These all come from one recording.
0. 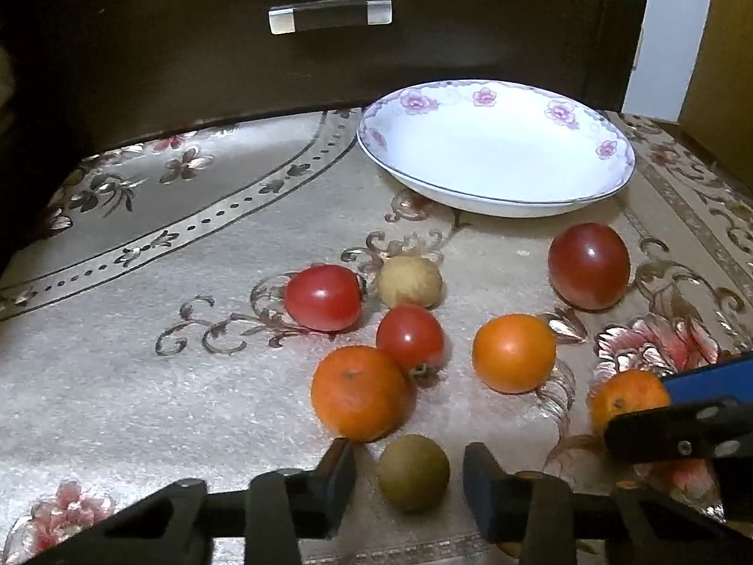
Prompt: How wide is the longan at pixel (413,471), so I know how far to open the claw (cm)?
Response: roughly 2.4 cm

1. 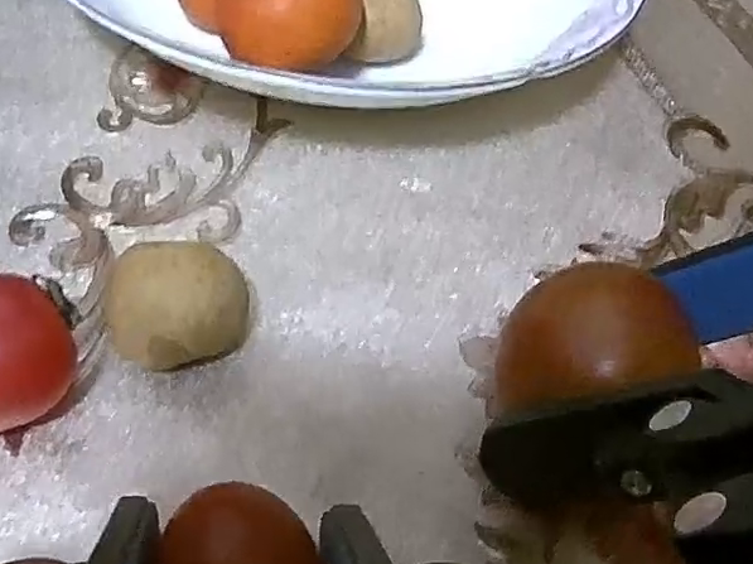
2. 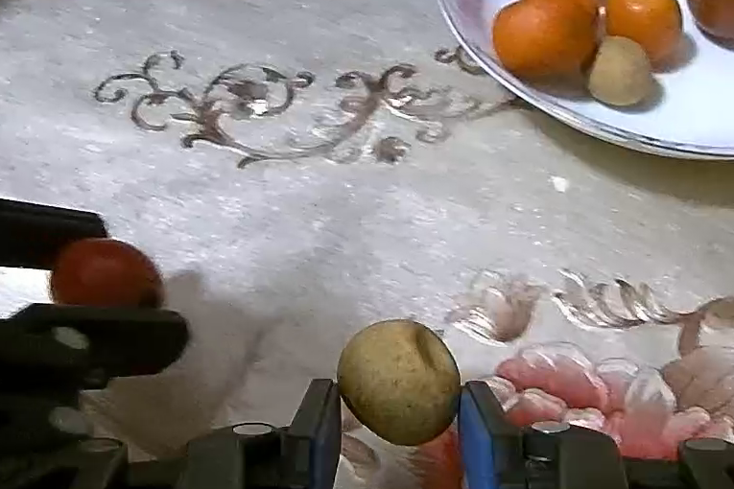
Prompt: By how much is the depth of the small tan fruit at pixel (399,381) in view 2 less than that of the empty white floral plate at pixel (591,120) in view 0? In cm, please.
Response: 14.9 cm

